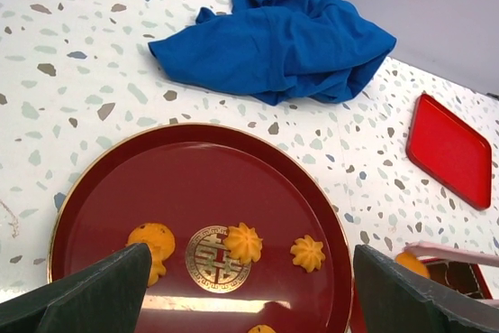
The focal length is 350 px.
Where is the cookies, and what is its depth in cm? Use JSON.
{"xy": [307, 253], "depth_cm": 40.0}
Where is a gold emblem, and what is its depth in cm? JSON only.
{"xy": [207, 266], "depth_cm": 35.3}
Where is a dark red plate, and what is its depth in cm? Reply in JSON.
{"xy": [247, 174], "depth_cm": 42.4}
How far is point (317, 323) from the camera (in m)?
0.379
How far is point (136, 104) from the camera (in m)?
0.403
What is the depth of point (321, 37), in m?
0.464
